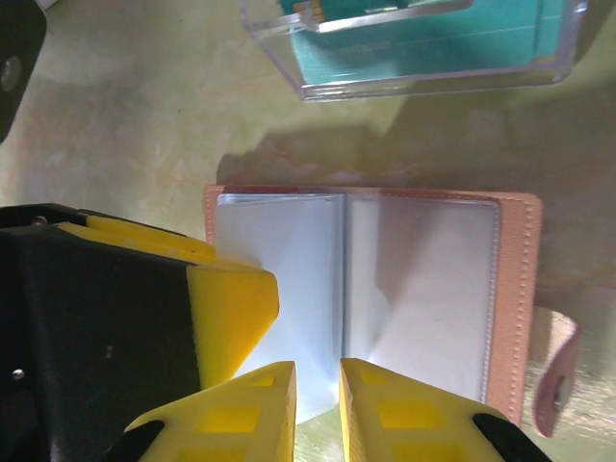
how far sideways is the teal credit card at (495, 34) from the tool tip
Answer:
Right by 59 millimetres.
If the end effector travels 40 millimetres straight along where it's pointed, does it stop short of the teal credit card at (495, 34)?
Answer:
Yes.
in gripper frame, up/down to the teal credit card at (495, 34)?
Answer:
Up by 80 millimetres.
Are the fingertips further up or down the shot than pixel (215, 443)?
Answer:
Up.
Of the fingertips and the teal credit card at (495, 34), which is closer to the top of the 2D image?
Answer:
The teal credit card at (495, 34).
